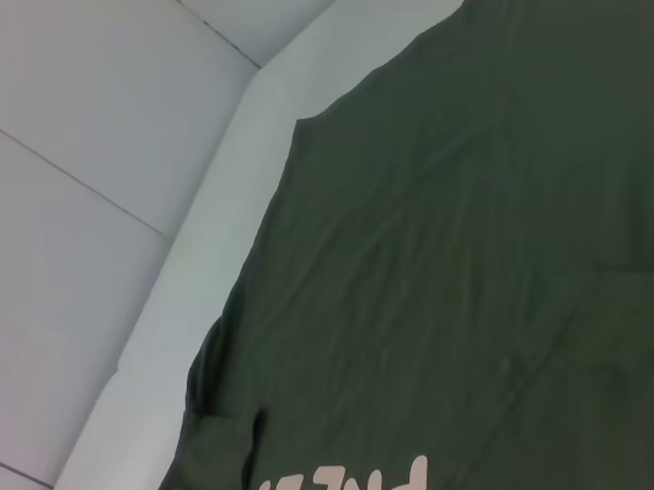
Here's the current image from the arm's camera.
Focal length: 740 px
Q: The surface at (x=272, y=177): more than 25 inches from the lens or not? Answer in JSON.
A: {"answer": true}
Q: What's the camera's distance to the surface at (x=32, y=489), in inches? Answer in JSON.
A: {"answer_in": 36.4}
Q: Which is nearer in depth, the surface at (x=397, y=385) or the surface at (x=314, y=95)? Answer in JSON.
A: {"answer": "surface at (x=397, y=385)"}
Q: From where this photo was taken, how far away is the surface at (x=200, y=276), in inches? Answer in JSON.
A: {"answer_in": 36.4}
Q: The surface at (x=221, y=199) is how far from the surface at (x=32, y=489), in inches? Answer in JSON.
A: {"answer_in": 17.3}
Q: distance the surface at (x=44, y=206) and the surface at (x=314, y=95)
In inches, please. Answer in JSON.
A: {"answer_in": 15.9}
